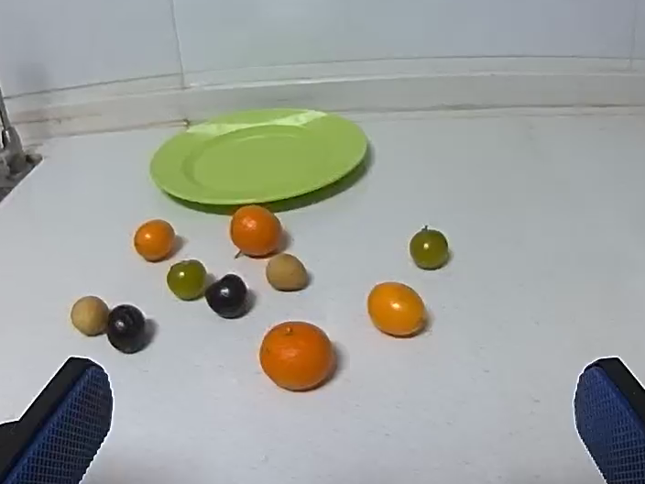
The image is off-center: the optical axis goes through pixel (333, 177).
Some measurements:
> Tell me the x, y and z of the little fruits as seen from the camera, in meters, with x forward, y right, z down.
(0.296, -0.026, 0.088)
